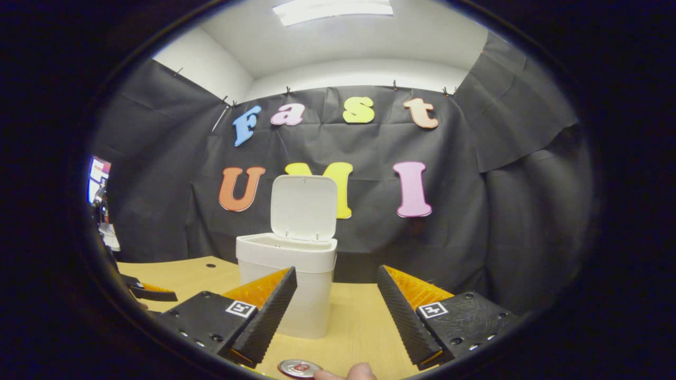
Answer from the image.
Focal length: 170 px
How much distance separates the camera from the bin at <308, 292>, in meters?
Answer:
0.255 m
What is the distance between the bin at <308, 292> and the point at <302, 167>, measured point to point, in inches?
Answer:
27.4 in
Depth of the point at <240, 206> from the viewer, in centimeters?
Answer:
81.8 cm
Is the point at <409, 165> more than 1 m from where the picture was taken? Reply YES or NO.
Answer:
NO
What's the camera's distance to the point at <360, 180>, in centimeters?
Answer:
78.3 cm
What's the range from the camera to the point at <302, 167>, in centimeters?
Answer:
83.4 cm
